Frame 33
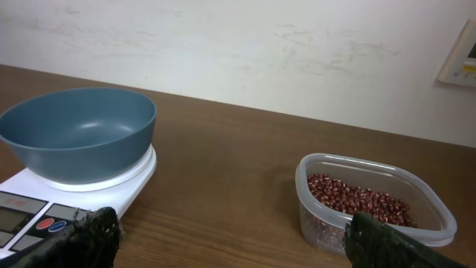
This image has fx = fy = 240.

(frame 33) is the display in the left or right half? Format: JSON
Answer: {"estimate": "left"}
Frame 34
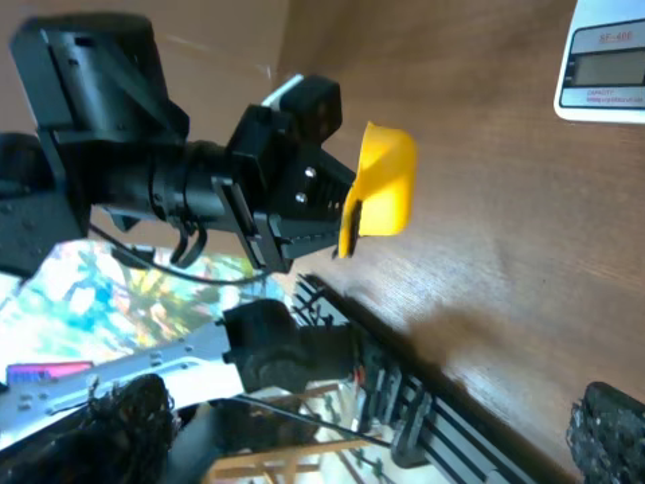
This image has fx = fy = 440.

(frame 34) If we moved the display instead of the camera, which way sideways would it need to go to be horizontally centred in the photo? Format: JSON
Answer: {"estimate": "left"}
